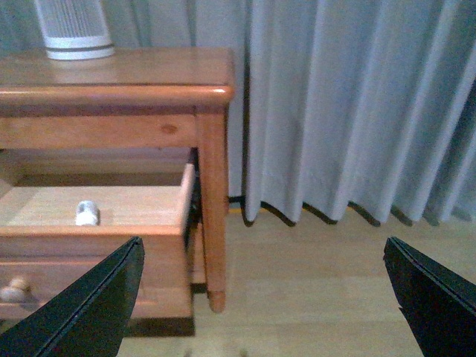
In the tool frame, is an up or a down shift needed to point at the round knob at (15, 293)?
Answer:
Down.
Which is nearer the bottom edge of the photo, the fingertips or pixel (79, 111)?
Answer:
The fingertips.
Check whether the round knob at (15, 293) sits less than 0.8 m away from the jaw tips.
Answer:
Yes.
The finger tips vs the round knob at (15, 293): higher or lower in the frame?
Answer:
Higher.
